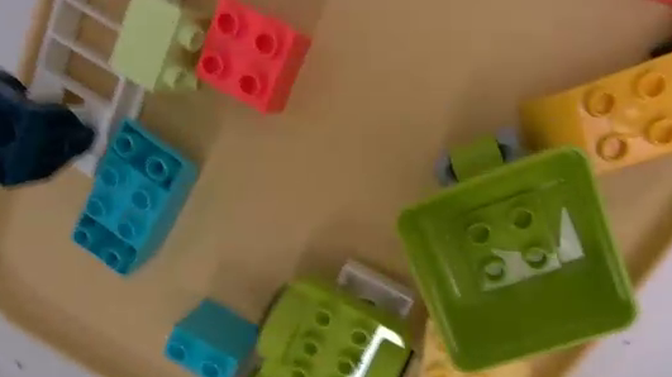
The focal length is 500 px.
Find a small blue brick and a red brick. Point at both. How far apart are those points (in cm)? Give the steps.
Small blue brick: pixel (210, 342), depth ~ 21.5 cm
Red brick: pixel (256, 57), depth ~ 18.6 cm
Difference across the image ~ 11.7 cm
Depth difference = 21.5 - 18.6 = 2.9 cm
Straight-line distance = sqrt(difference across the image**2 + depth difference**2) = sqrt(11.7**2 + 2.9**2) = 12.1 cm
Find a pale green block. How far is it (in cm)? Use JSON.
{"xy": [153, 36], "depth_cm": 18.0}
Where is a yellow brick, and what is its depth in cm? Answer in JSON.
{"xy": [623, 109], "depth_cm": 16.9}
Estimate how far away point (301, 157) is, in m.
0.216
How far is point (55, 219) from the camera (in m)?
0.246
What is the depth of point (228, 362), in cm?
21.3
